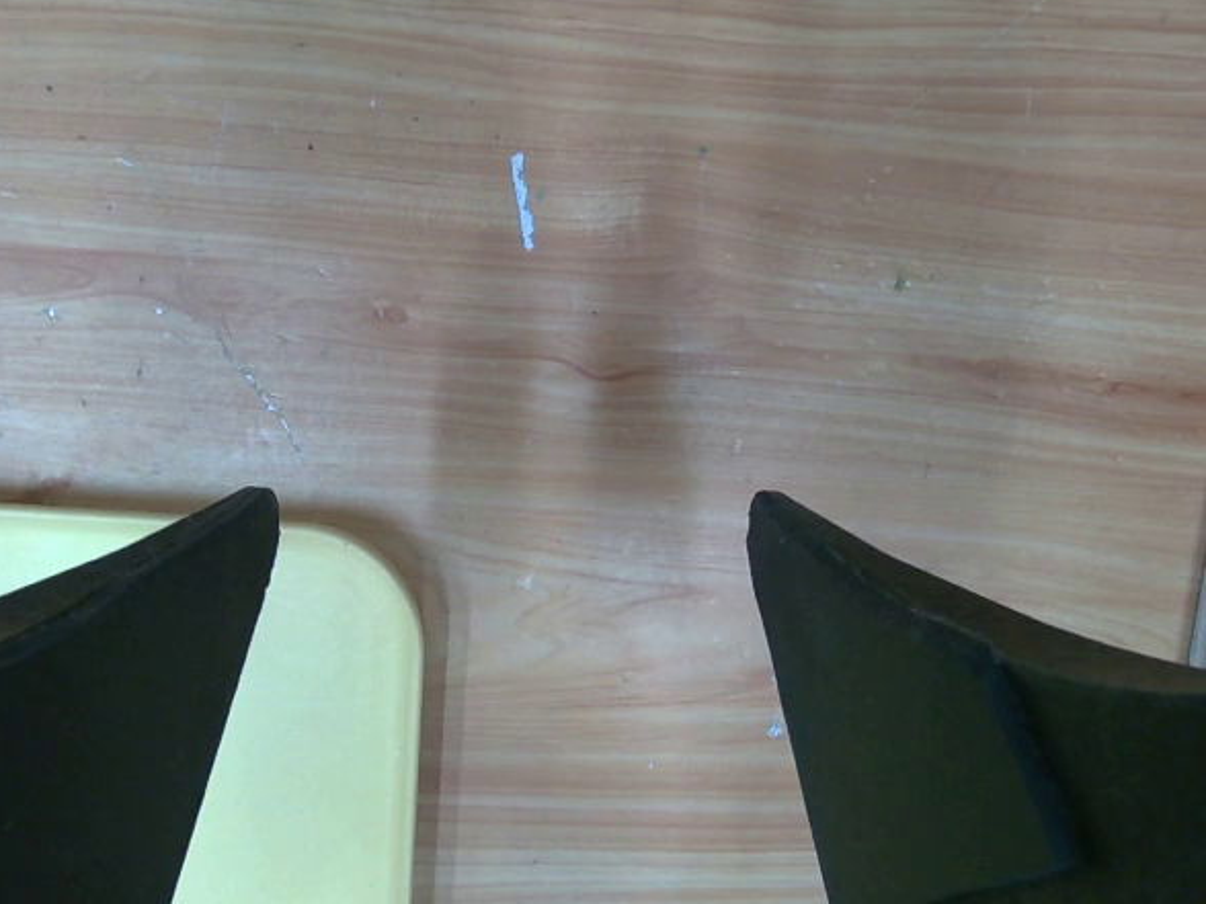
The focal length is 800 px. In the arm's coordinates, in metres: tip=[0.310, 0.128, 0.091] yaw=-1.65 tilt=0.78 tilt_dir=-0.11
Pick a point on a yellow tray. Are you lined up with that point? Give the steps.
Yellow tray: at (306, 820)
Spot straight below the gripper: (512, 453)
Offset right in the picture ≈ -0.061 m
Offset up in the picture ≈ -0.109 m
Picture right, in the arm's axes = (cos(yaw), sin(yaw)) = (cos(-1.65), sin(-1.65)) = (-0.079, -0.997)
Picture up, in the arm's axes = (-sin(yaw), cos(yaw)) = (0.997, -0.079)
Move = offset right * picture right + offset up * picture up = -0.061 * (-0.079, -0.997) + (-0.109) * (0.997, -0.079) = (-0.104, 0.069) m
New position = tip + move = (0.310, 0.128) + (-0.104, 0.069) = (0.206, 0.197) m
Length of the move = sqrt((-0.104)^2 + 0.069^2) = 0.125 m
Lined up (within 0.02 m)? 0.125 >= 0.02, so no
